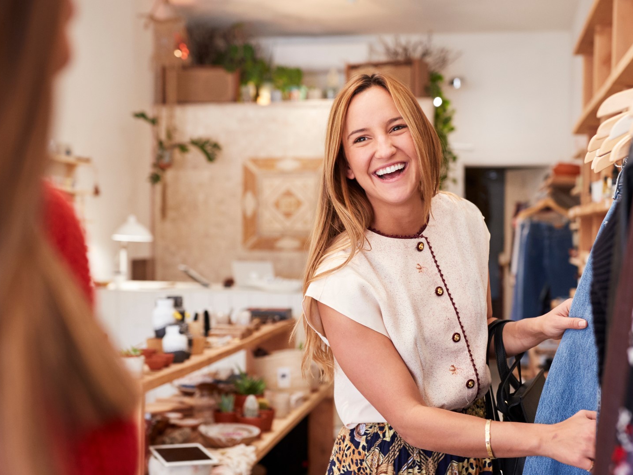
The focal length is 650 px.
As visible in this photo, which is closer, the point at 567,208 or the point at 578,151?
the point at 578,151

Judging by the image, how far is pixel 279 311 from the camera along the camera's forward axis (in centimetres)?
433

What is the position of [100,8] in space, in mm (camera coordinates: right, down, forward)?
(-1971, -2087, 5968)

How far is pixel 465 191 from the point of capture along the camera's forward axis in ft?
26.7

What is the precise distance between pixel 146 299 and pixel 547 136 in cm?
498

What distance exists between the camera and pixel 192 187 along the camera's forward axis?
24.6 feet

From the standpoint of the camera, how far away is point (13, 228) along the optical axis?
1.82 ft

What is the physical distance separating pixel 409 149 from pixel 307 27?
655cm

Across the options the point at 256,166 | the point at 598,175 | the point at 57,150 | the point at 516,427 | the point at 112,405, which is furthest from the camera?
the point at 256,166

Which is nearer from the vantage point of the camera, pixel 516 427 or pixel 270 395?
pixel 516 427

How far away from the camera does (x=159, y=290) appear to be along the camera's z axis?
5.11 m

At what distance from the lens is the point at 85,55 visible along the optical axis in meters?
5.62

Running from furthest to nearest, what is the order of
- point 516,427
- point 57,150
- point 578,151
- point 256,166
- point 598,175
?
point 256,166 > point 57,150 > point 578,151 > point 598,175 > point 516,427

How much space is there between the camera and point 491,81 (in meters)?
7.67

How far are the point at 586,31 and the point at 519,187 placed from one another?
509 cm

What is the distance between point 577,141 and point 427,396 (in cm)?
355

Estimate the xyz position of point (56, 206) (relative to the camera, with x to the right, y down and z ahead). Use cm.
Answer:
(-30, -4, 76)

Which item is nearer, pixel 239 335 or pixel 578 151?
pixel 239 335

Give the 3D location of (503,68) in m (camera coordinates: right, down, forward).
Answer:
(2.19, -1.98, 7.67)

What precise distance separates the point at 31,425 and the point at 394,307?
926 millimetres

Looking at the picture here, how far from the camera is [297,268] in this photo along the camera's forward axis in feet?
24.0

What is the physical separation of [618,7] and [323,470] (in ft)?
9.45

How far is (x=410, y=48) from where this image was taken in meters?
7.67
